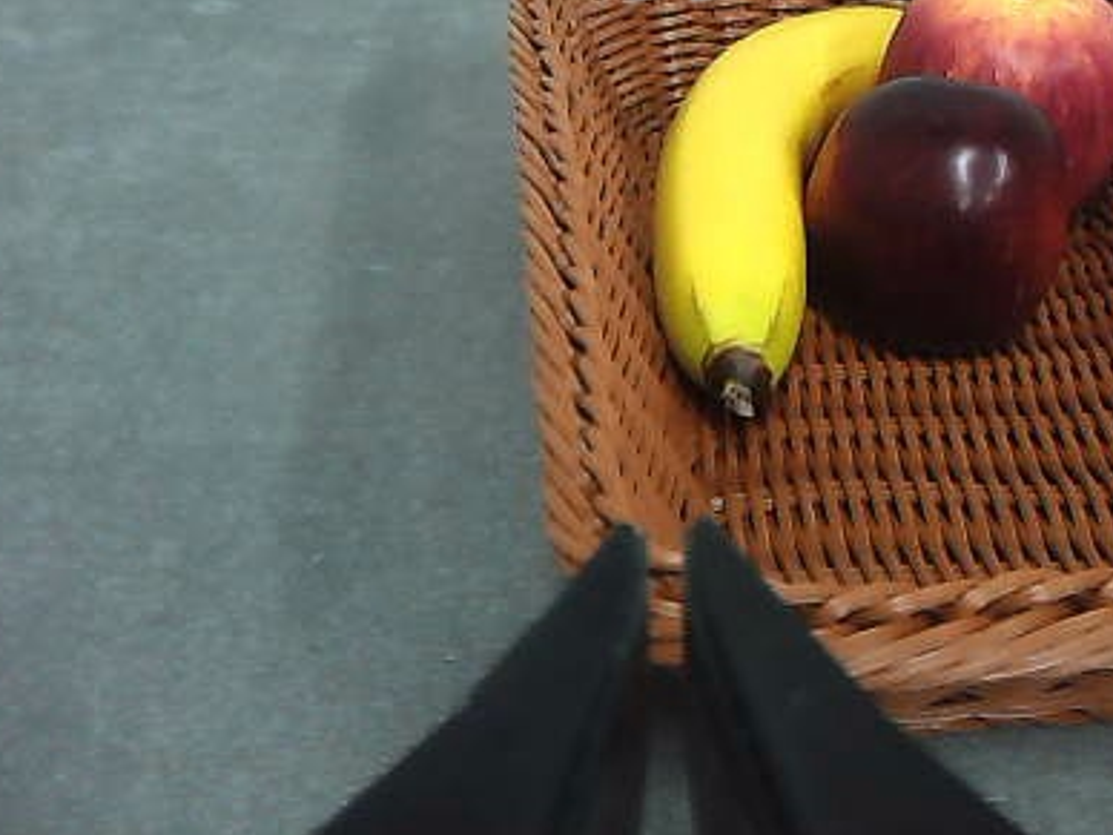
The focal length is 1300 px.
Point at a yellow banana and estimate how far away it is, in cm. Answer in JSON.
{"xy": [732, 187], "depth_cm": 31.8}
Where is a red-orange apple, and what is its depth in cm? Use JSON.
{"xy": [1025, 47], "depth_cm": 33.7}
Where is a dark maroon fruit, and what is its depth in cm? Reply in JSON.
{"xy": [939, 210], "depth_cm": 30.1}
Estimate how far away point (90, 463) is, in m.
0.30
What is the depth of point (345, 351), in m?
0.34
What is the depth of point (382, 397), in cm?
32.7
